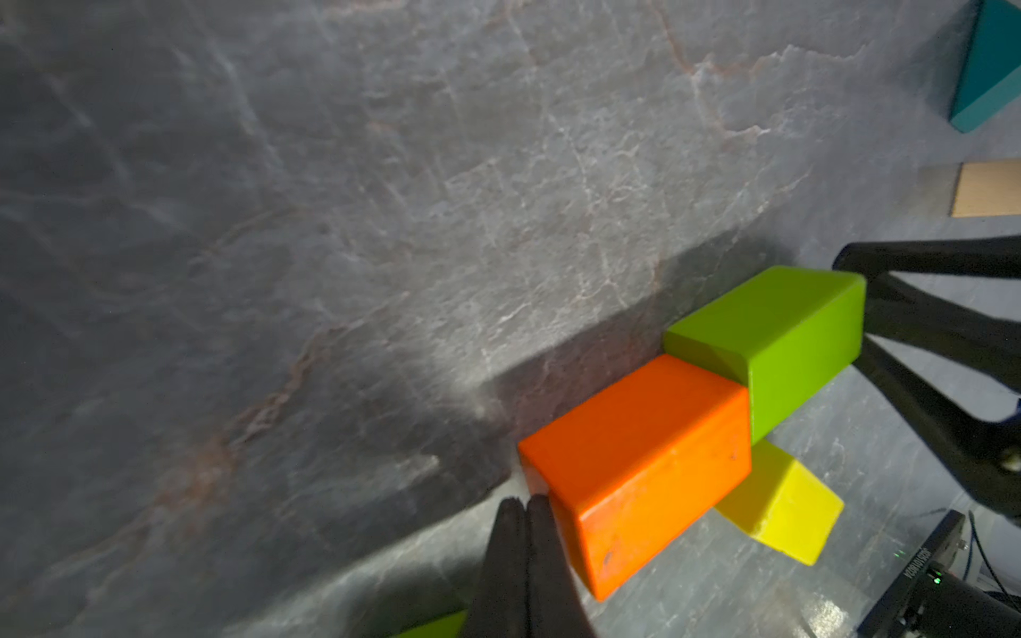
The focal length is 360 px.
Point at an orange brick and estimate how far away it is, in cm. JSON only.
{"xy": [643, 457], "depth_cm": 8.6}
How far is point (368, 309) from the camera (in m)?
0.078
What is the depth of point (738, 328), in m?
0.106
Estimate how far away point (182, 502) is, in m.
0.070
